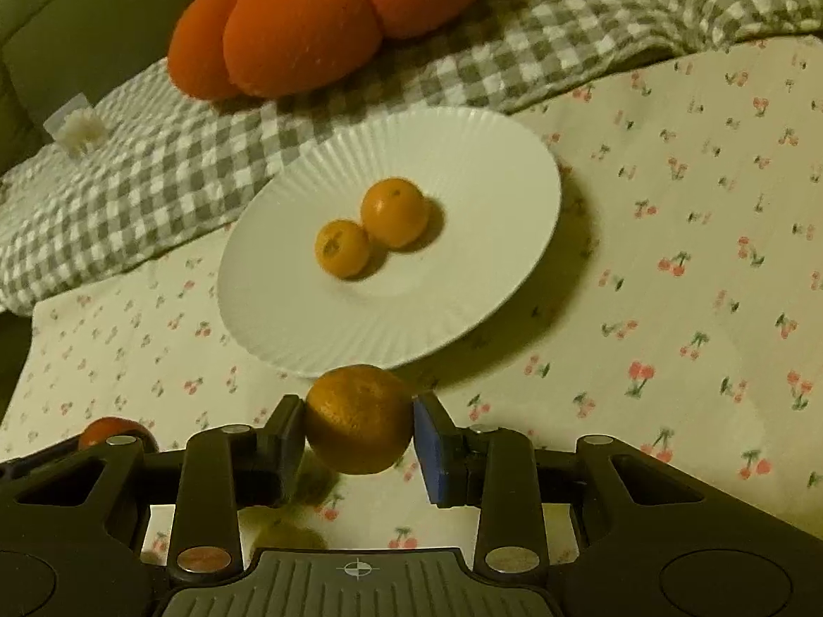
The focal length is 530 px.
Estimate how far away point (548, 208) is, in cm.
24.8
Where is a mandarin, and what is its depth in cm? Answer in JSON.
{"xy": [359, 418], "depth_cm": 12.8}
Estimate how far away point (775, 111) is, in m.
0.25
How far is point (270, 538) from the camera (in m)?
0.23
